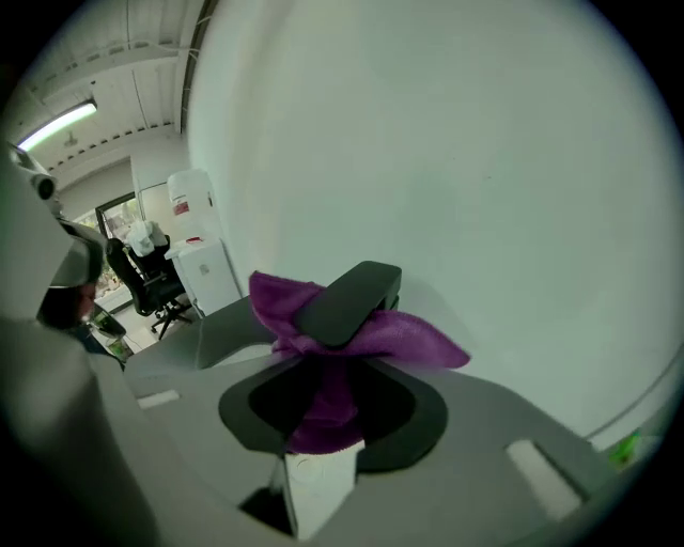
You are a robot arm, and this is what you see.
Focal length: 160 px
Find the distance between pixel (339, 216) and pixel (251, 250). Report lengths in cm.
The distance is about 44.5 cm.
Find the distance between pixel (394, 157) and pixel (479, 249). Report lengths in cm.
The distance is about 11.1 cm.
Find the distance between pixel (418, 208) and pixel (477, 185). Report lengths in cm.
The distance is about 5.4 cm.
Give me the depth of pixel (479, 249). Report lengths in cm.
That's 11.2 cm.
